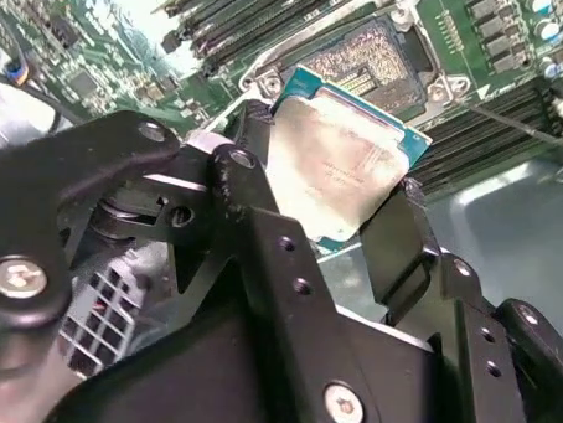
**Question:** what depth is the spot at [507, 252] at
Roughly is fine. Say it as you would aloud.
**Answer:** Twenty-four centimetres.

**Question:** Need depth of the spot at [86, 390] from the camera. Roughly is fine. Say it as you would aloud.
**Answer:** Six centimetres.

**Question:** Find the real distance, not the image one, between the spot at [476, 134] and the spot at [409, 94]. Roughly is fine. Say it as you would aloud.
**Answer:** Five centimetres.

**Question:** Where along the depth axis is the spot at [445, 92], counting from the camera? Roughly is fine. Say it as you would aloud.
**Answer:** Twenty-five centimetres.

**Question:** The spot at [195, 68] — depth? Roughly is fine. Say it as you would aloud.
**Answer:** Twenty-five centimetres.

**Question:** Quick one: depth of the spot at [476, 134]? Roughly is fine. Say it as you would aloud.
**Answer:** Twenty-six centimetres.

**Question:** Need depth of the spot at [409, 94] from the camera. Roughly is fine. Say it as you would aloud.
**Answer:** Twenty-five centimetres.

